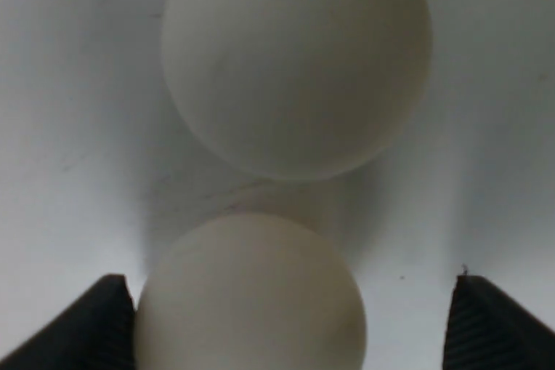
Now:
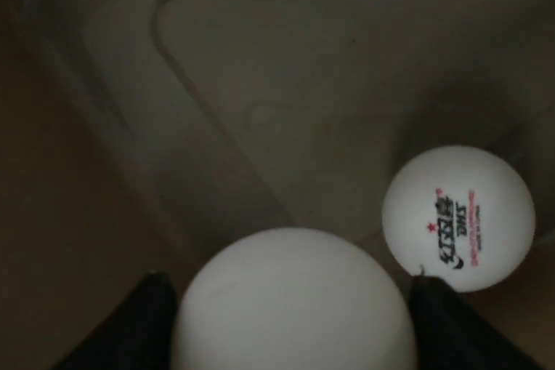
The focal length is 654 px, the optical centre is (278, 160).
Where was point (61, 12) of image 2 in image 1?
out of view
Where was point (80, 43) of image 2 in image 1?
out of view
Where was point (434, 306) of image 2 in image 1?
on the gripper
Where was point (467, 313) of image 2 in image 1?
on the gripper
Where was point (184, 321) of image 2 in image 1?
on the gripper
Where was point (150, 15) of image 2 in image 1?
out of view
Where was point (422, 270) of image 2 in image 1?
on the gripper
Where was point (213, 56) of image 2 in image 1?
out of view
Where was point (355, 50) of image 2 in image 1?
out of view
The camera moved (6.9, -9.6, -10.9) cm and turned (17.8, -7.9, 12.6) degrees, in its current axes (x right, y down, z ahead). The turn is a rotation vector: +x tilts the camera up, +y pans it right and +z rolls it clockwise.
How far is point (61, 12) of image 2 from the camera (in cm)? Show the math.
In image 1: out of view, so can't triangulate
Depth by eye ≈ 22.0 cm
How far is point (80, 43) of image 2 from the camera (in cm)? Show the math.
In image 1: out of view, so can't triangulate
Depth by eye ≈ 22.0 cm
